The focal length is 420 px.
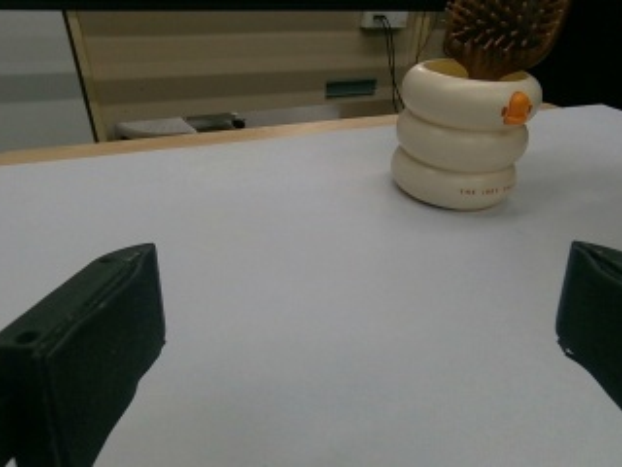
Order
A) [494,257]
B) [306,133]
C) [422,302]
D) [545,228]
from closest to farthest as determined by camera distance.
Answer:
1. [422,302]
2. [494,257]
3. [545,228]
4. [306,133]

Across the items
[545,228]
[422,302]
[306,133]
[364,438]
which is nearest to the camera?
[364,438]

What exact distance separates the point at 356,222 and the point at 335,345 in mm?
121

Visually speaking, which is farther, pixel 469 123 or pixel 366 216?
pixel 366 216

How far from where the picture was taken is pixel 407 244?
0.290 m

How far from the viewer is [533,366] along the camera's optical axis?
0.666ft

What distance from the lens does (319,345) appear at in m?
0.210

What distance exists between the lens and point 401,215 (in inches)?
12.70

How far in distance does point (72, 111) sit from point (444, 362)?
136.8 centimetres

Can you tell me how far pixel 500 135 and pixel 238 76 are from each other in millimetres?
1279

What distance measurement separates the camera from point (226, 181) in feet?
1.174

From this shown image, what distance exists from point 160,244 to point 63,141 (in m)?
1.225

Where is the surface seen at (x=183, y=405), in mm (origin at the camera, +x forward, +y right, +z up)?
(177, -54, -73)

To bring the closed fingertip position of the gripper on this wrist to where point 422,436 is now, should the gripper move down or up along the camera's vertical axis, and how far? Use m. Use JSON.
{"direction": "down", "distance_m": 0.076}

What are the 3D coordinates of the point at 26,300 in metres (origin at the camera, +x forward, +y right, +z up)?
(0.227, -0.154, -0.036)

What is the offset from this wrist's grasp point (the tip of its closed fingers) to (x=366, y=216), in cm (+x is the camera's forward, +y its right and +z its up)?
(20.6, 3.1, 1.9)

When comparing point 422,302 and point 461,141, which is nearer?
point 422,302

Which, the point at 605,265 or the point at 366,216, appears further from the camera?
the point at 366,216

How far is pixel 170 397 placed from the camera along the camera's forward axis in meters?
0.181

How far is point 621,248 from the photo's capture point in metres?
0.297

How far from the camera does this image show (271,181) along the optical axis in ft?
1.185

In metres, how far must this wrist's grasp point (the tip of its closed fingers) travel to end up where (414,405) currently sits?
0.104

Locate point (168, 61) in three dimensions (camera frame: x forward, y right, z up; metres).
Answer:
(1.311, -0.447, 0.538)

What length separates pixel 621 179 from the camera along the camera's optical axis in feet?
1.301

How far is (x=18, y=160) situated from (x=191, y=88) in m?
1.043

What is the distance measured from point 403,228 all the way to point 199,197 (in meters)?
0.160

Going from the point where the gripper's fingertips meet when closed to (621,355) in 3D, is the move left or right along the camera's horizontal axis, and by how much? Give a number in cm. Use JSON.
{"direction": "right", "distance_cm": 4.3}
